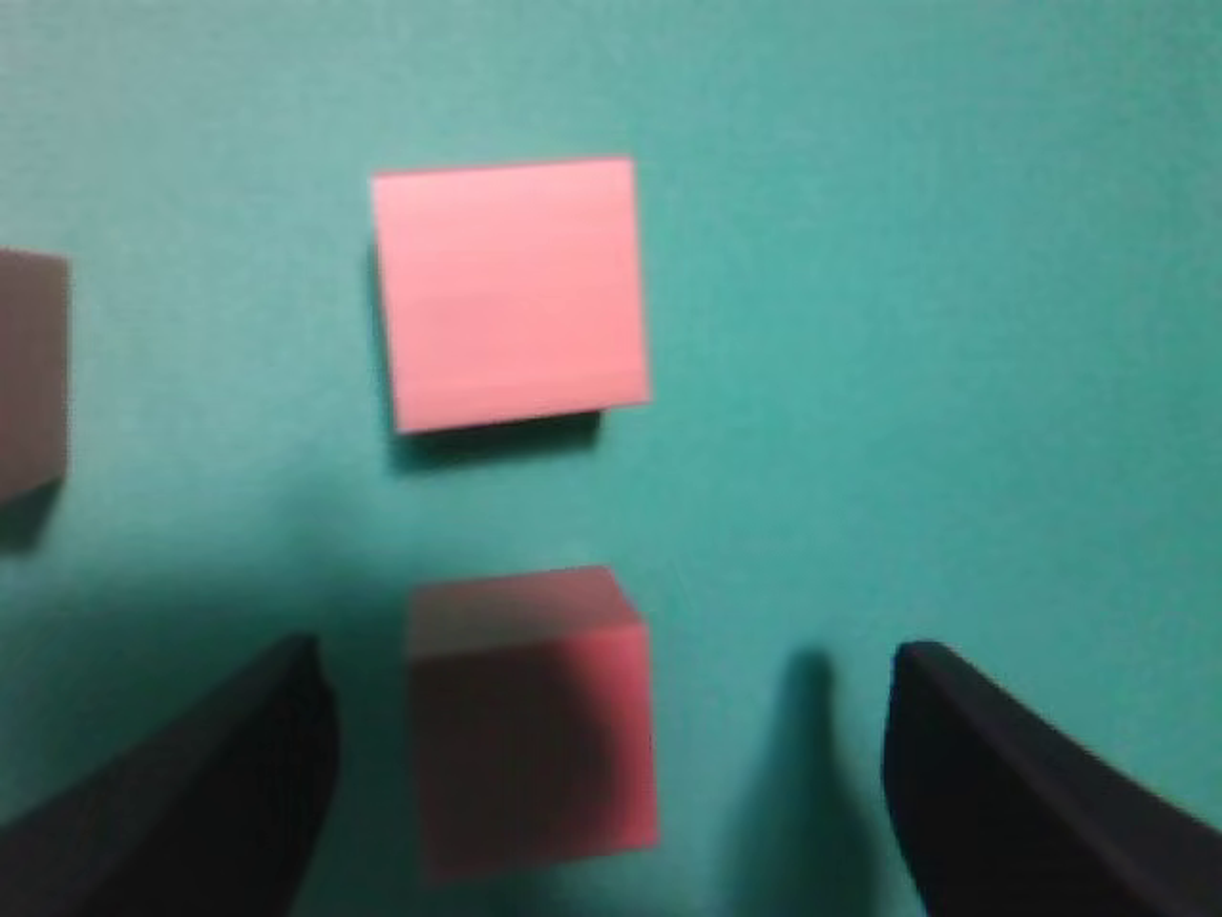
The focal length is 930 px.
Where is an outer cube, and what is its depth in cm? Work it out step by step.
Pixel: (31, 277)
Edges: (34, 255), (34, 488)
Size in pixels = 488 - 255 = 233 px
Real size ≈ 2.9 cm
Depth = focal length × real size / size in pixels = 930 × 2.9 / 233 = 11.6 cm
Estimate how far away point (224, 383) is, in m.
0.128
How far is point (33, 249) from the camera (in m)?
0.122
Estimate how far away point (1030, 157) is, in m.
0.146
